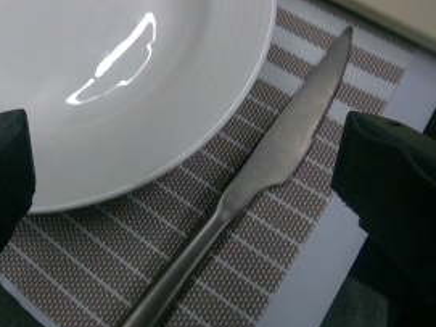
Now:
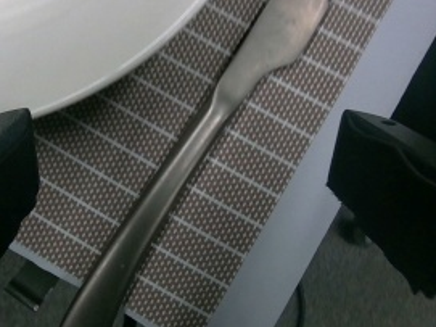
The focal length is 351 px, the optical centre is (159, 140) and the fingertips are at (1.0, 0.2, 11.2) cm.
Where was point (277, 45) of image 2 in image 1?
[271, 168]
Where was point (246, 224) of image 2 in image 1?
[242, 319]
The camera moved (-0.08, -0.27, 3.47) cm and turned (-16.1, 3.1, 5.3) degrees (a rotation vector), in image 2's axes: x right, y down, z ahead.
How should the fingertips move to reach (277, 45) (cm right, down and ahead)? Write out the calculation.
In image 1: (271, 168)
Lens distortion: small
Without the rotation = (271, 168) rotated by (16.1, -3.1, -5.3) degrees = (250, 59)
Shift in x = 250 - 277 = -27 px
Pixels from centre = 250 - 159 = 91 px
Depth = (focal length × move right - pixels from centre × move ahead) / shift = (351 × (-0.08) - 91 × 3.47) / (-27) = (-28.08 - 315.77) / (-27) = -343.85 / (-27) = 12.7 cm
Right of the camera = (x - centre x) × depth / focal length = (277 - 159) × 12.7 / 351 = 4.3 cm
Down from the camera = (y - centre y) × depth / focal length = (45 - 140) × 12.7 / 351 = -3.4 cm
From the fingertips = (right, down, depth) - fingertips = (4.3, -3.4, 12.7) - (1.0, 0.2, 11.2) = (3.3, -3.6, 1.5) cm
Would closing now pinch that exact spot? no
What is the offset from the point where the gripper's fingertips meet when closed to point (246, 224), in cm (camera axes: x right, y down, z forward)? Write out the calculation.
In image 1: (242, 319)
Lens distortion: small
Without the rotation = (242, 319) rotated by (16.1, -3.1, -5.3) degrees = (226, 200)
Shift in y = 200 - 224 = -24 px
Pixels from centre = 200 - 140 = 60 px
Depth = (focal length × move down - pixels from centre × move ahead) / shift = (351 × (-0.27) - 60 × 3.47) / (-24) = (-94.77 - 208.2) / (-24) = -302.97 / (-24) = 12.6 cm
Right of the camera = (x - centre x) × depth / focal length = (246 - 159) × 12.6 / 351 = 3.1 cm
Down from the camera = (y - centre y) × depth / focal length = (224 - 140) × 12.6 / 351 = 3.0 cm
From the fingertips = (right, down, depth) - fingertips = (3.1, 3.0, 12.6) - (1.0, 0.2, 11.2) = (2.1, 2.8, 1.4) cm
Would closing now pinch that exact spot? no
